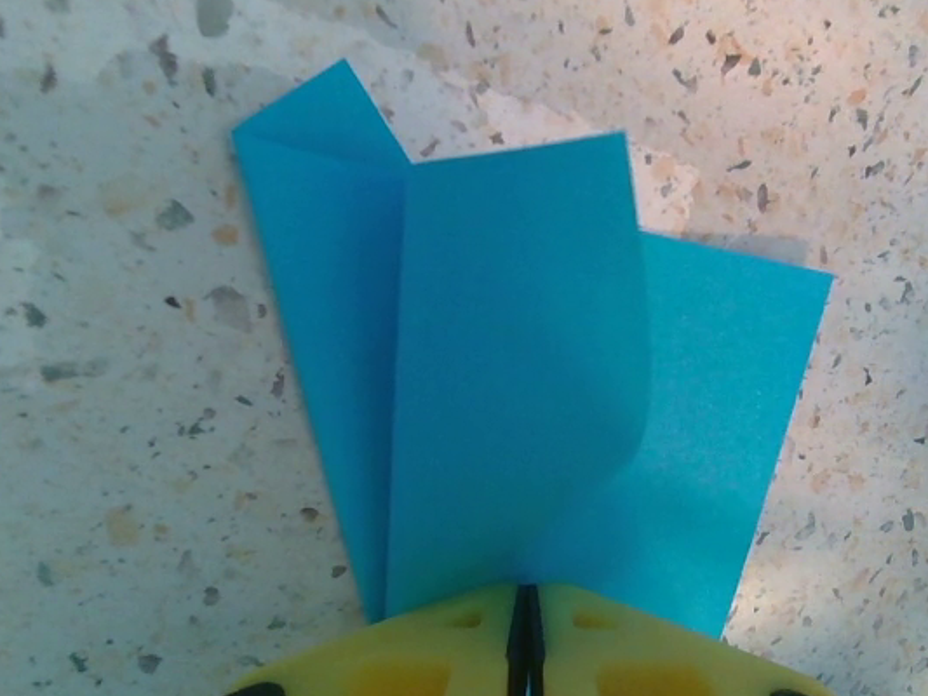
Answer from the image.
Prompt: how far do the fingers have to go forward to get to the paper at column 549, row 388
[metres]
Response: 0.005

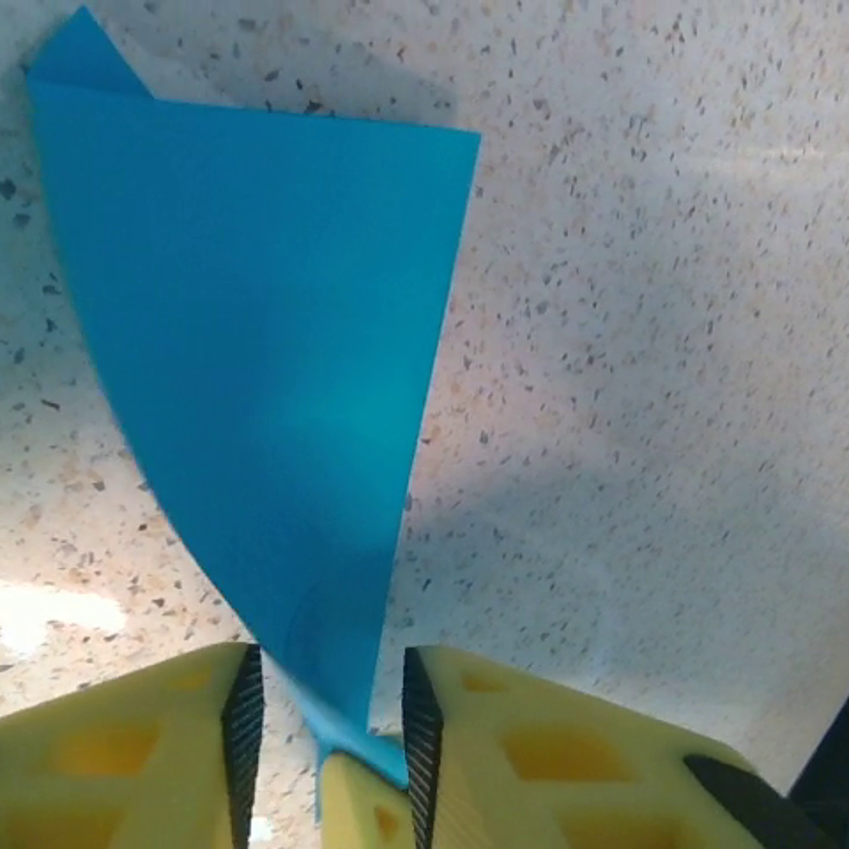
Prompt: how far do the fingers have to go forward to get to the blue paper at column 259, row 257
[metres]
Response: 0.052

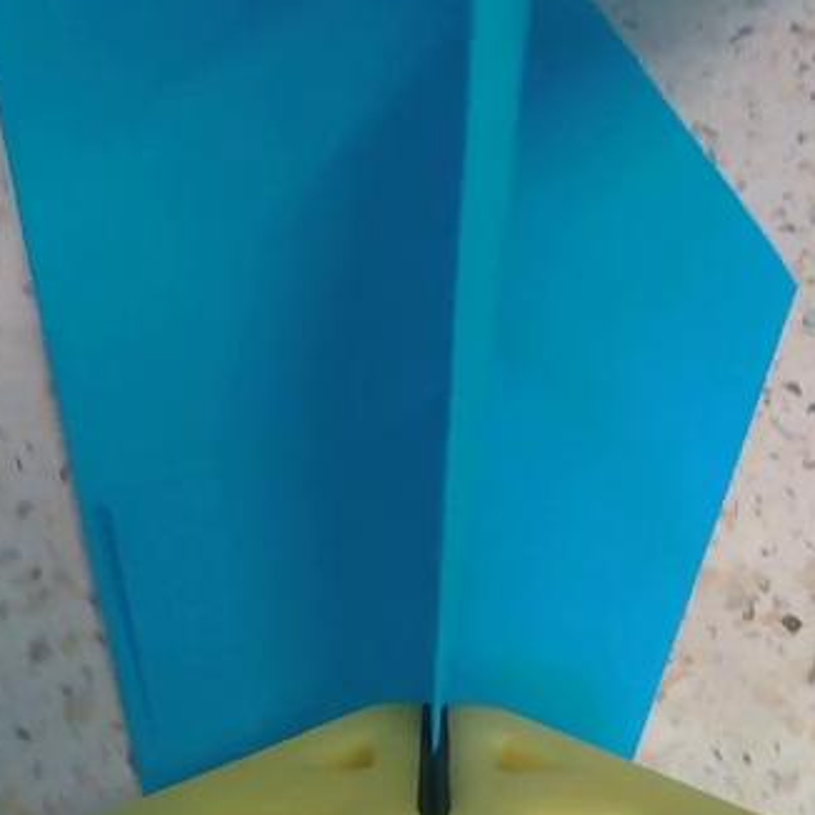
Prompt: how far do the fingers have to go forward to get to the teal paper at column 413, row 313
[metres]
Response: 0.050

